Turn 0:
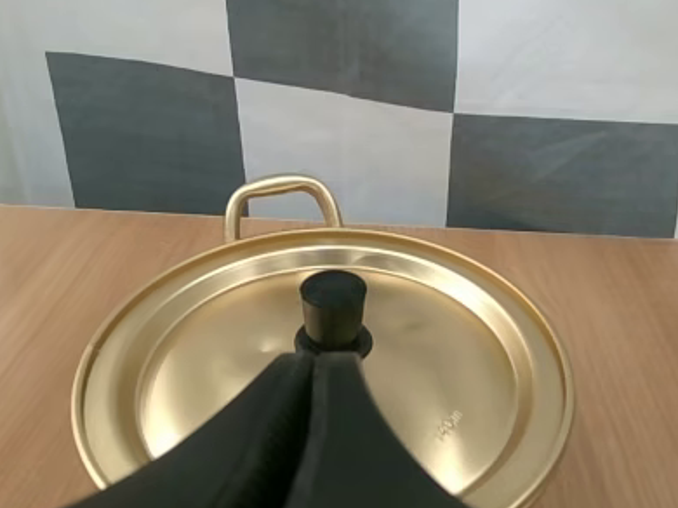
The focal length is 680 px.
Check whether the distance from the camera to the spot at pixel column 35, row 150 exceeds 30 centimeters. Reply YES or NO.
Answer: YES.
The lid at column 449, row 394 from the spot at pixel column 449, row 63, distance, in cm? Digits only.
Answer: 26.1
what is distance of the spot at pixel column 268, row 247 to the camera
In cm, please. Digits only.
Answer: 30.9
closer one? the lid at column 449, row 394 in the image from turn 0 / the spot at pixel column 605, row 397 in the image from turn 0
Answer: lid at column 449, row 394 in the image from turn 0
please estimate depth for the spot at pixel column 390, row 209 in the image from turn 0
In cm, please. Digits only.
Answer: 48.8
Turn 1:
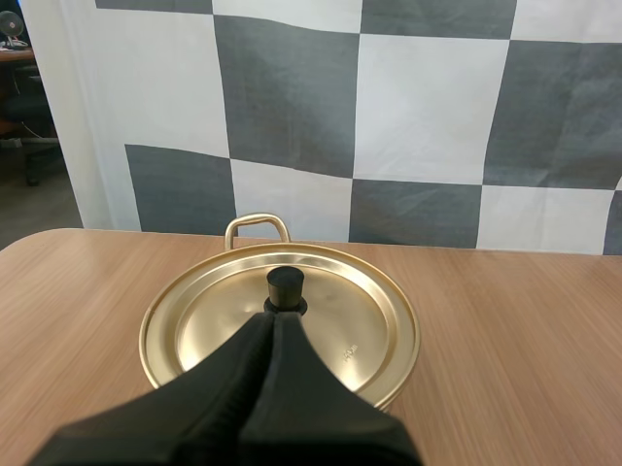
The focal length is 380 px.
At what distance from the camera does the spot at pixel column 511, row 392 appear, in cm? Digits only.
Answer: 27.8
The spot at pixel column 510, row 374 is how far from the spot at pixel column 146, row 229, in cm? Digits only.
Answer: 51.0
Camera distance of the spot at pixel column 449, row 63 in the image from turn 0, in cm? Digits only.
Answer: 43.1
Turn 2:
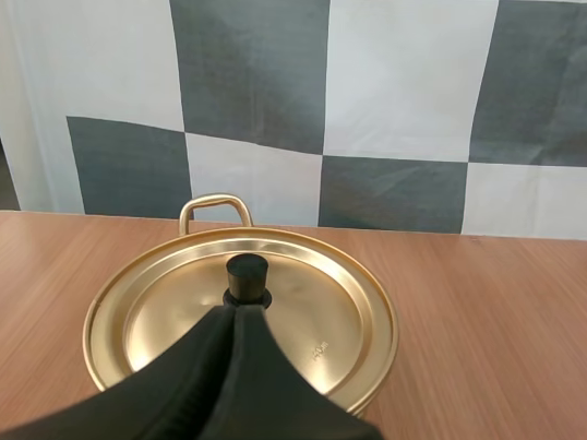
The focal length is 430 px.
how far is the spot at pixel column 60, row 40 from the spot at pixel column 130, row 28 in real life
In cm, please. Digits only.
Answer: 9.0
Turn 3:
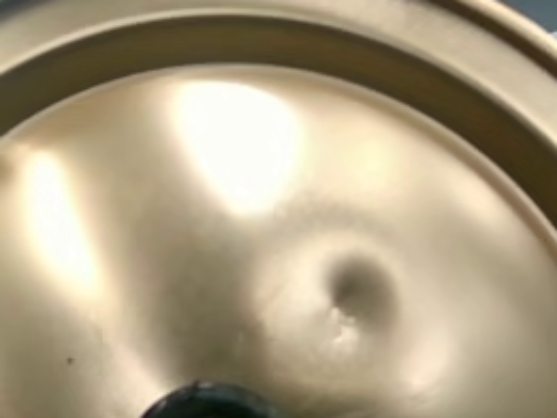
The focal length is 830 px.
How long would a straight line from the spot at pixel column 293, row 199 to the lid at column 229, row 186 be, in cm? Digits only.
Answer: 1.2
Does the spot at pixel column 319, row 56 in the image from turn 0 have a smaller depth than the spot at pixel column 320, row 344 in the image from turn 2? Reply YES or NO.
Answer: NO.
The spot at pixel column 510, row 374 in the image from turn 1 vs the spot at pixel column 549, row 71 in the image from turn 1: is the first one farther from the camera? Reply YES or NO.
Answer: NO.
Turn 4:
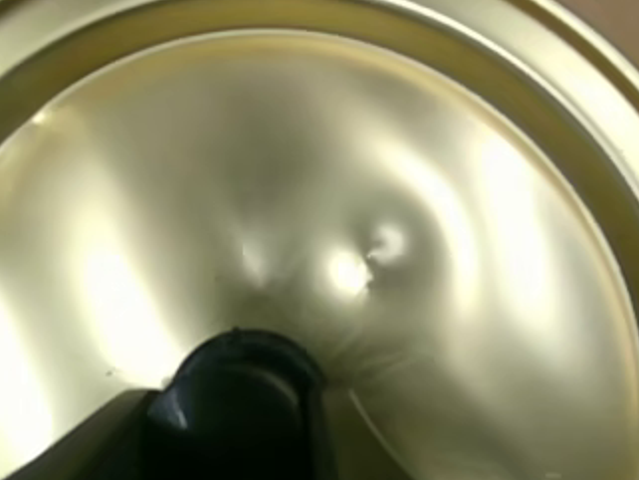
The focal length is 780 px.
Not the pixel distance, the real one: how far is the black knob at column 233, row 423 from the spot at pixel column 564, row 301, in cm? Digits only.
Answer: 7.0
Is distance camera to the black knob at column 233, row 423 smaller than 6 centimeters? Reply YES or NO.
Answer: NO.
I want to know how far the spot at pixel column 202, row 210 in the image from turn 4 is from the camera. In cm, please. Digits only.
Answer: 15.7
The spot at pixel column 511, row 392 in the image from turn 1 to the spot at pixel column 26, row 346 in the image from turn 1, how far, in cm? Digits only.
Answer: 38.3
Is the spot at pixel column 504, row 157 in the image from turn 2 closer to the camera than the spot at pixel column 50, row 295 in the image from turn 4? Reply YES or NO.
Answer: NO.
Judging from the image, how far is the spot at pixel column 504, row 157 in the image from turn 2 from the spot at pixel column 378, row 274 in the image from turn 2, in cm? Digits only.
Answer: 19.6
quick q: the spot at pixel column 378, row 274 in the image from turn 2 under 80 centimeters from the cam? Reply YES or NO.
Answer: YES.
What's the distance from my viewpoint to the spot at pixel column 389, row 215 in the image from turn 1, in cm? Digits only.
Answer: 46.3
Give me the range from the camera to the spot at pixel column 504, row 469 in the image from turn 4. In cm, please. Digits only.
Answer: 14.7
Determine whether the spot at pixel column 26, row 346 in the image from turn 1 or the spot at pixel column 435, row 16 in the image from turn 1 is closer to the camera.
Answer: spot at pixel column 26, row 346 in the image from turn 1
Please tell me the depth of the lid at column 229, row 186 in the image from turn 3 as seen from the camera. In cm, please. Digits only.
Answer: 15.3
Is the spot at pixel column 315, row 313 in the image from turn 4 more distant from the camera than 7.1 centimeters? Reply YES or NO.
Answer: YES.
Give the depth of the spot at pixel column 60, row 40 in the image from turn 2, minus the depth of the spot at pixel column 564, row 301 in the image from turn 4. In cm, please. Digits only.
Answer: 30.8
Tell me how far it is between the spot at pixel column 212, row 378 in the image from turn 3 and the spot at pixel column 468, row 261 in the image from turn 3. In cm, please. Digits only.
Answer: 5.0
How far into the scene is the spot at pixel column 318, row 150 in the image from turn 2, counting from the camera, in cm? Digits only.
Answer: 45.2
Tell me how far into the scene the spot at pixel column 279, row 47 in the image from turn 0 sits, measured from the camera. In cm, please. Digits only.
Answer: 45.5
